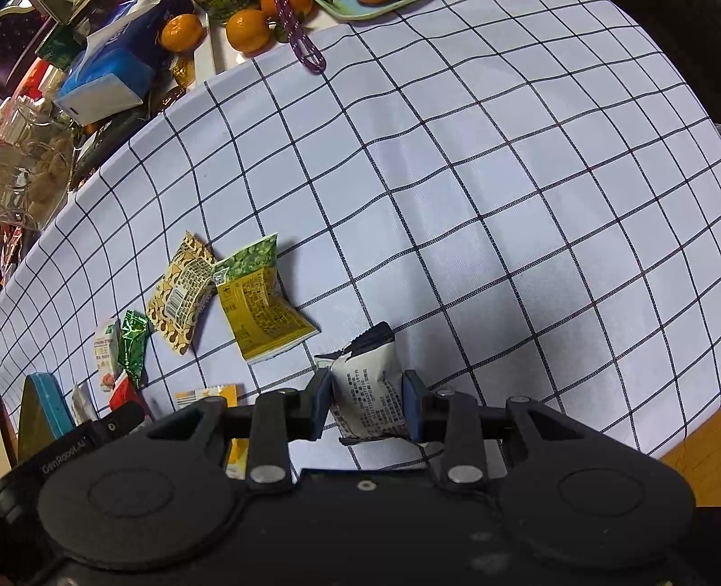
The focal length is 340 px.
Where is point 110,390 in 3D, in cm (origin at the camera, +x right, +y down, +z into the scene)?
(-22.5, 8.1, 22.0)

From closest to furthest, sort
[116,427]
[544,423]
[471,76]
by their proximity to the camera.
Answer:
[544,423]
[116,427]
[471,76]

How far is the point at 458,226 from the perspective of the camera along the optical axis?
178 millimetres

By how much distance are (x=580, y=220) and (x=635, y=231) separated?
0.040 meters

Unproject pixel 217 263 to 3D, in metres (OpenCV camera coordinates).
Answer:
(-0.095, -0.021, 0.197)

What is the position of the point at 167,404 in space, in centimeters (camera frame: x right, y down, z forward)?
(-15.4, 8.2, 21.4)

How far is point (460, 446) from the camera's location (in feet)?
0.215

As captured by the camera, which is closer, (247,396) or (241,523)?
(241,523)

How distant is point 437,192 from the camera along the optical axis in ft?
0.598

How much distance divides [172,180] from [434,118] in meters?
0.207

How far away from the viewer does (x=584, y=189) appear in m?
0.163

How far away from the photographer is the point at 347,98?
199 mm

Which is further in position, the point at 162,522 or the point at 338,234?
the point at 338,234

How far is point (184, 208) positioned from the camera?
0.738 feet

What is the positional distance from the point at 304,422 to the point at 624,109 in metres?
0.269

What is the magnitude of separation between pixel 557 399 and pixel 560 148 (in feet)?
0.485

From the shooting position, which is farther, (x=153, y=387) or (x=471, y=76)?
(x=153, y=387)

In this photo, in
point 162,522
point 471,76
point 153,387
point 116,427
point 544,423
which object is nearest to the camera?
point 162,522

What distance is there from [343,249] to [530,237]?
0.107 meters

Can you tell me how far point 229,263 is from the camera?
18.6cm

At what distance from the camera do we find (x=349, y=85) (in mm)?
200

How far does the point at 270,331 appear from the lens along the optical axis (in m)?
0.179

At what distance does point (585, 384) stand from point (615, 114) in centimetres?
18.2
